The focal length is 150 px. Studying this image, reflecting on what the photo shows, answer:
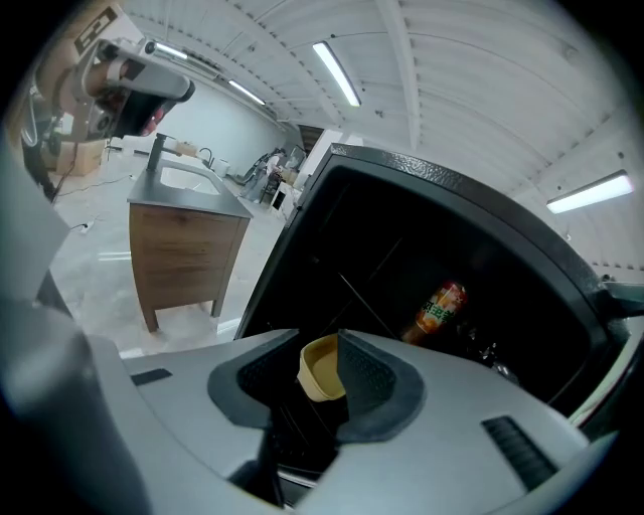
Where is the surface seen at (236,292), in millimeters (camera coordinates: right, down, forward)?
(-752, 320, 1235)

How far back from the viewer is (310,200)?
21.0 centimetres

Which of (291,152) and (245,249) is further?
(291,152)

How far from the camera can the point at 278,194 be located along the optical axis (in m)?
3.534

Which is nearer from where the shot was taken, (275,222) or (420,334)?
(420,334)

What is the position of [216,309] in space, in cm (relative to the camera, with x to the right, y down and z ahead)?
(-69.6, 35.4, 86.6)

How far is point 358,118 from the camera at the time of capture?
2.612 m

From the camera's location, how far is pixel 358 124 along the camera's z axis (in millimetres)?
2790

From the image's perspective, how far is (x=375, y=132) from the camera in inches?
102.77

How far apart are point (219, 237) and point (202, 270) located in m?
0.197

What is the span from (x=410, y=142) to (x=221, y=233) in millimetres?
3449

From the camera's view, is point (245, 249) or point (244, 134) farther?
point (244, 134)

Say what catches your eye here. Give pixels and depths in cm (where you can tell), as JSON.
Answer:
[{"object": "orange-labelled bottle", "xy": [441, 308], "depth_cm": 23.1}, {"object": "container", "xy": [325, 378]}]

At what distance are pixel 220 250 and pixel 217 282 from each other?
0.730 feet

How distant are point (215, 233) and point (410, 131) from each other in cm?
300.7

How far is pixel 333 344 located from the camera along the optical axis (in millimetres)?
331

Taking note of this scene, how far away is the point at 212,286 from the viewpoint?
0.733 metres

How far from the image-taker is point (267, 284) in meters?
0.267
